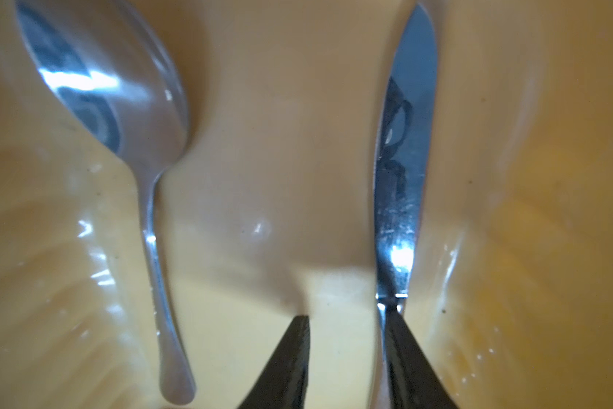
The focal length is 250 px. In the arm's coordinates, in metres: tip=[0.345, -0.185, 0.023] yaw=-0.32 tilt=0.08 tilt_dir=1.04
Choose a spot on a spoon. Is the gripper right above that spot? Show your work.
Spoon: at (101, 76)
Going straight down, the gripper lands at: (339, 311)
Offset right in the image: about -0.052 m
Offset up in the image: about 0.084 m
Image right, in the arm's axes = (cos(yaw), sin(yaw)) = (cos(-0.32), sin(-0.32)) = (0.949, -0.315)
Image up, in the arm's axes = (-sin(yaw), cos(yaw)) = (0.315, 0.949)
Move = offset right * image right + offset up * image up = -0.052 * (0.949, -0.315) + 0.084 * (0.315, 0.949) = (-0.023, 0.096) m
Target = tip + move = (0.345, -0.185) + (-0.023, 0.096) = (0.322, -0.089) m
Length of the move = sqrt((-0.023)^2 + 0.096^2) = 0.099 m
Lined up (within 0.02 m)? 0.099 >= 0.02, so no
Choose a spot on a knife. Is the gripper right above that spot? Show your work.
Knife: at (405, 144)
Going straight down, the gripper lands at: (339, 311)
Offset right in the image: about 0.020 m
Offset up in the image: about 0.067 m
Image right, in the arm's axes = (cos(yaw), sin(yaw)) = (cos(-0.32), sin(-0.32)) = (0.949, -0.315)
Image up, in the arm's axes = (-sin(yaw), cos(yaw)) = (0.315, 0.949)
Move = offset right * image right + offset up * image up = 0.020 * (0.949, -0.315) + 0.067 * (0.315, 0.949) = (0.040, 0.057) m
Target = tip + move = (0.345, -0.185) + (0.040, 0.057) = (0.385, -0.128) m
Length of the move = sqrt(0.040^2 + 0.057^2) = 0.070 m
Lined up (within 0.02 m)? 0.070 >= 0.02, so no
